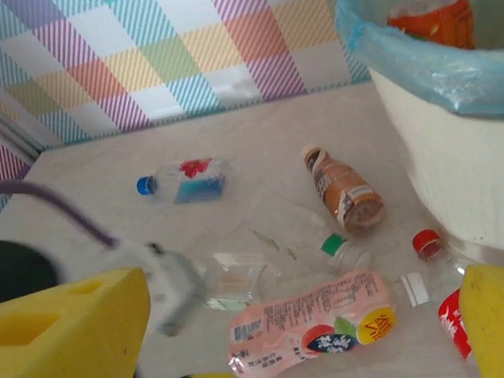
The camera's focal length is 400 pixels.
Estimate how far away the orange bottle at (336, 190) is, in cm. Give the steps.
Actual size ≈ 5.5 cm
Endpoints: (324, 203), (355, 172)
Size in pixels = sqrt((355 - 324)^2 + (203 - 172)^2) = 44 px
Depth = focal length * actual size / size in pixels = 400 * 5.5 / 44 = 50.0 cm
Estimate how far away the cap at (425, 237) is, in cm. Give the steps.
Actual size ≈ 3.0 cm
Endpoints: (412, 246), (435, 231)
Size in pixels = sqrt((435 - 412)^2 + (246 - 231)^2) = 27 px
Depth = focal length * actual size / size in pixels = 400 * 3.0 / 27 = 44.4 cm
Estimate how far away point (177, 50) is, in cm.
71.3
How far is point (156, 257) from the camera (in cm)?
26.9
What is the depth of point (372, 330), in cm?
37.1
